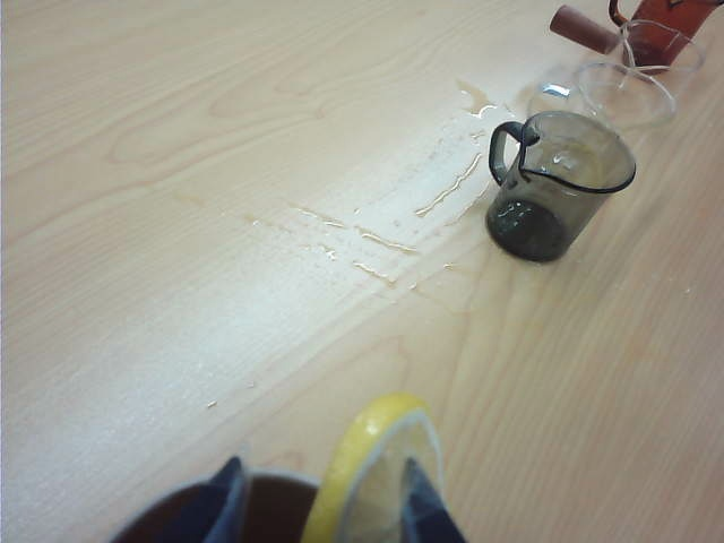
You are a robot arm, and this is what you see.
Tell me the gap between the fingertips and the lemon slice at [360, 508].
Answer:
That's about 1.6 cm.
